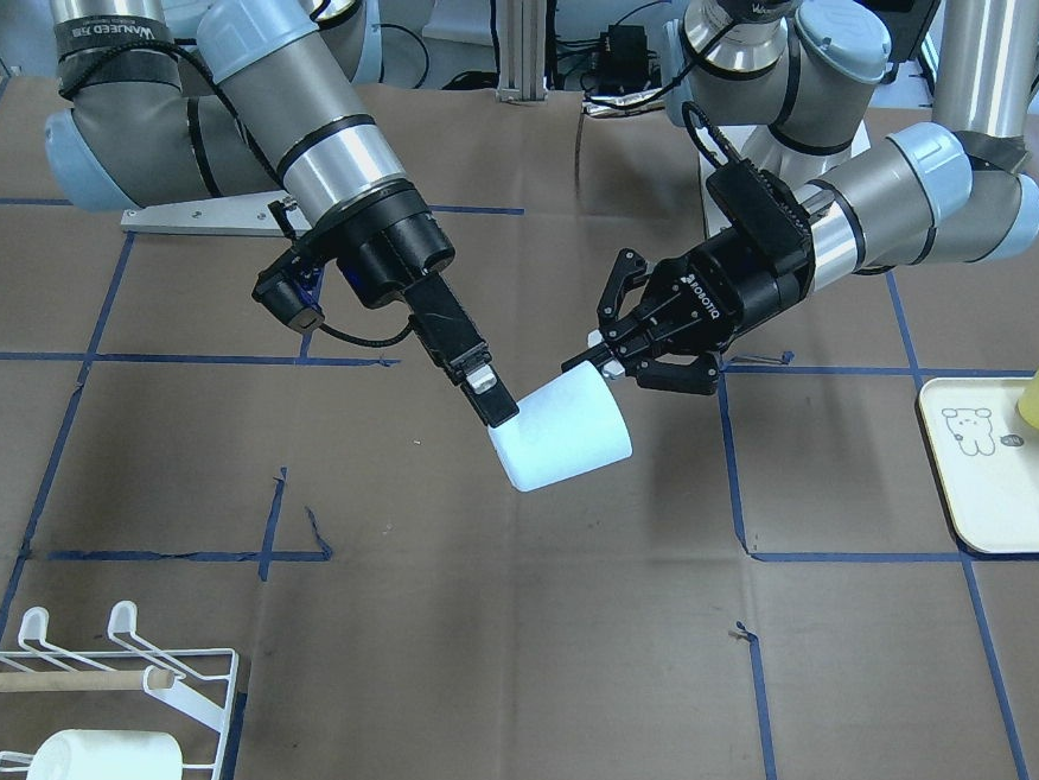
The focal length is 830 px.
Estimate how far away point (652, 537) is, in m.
0.870
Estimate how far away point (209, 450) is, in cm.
90.0
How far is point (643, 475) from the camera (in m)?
0.904
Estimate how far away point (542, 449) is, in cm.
56.3
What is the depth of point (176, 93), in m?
0.640
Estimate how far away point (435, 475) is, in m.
0.897
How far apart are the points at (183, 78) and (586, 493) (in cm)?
64.8
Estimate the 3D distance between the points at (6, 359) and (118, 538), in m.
0.284
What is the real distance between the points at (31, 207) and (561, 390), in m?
0.875
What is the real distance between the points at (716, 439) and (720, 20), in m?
0.443
